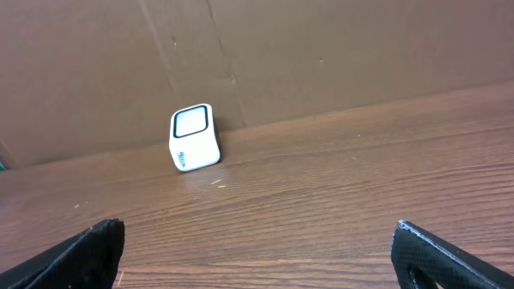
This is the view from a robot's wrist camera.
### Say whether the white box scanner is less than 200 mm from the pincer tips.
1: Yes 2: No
2: No

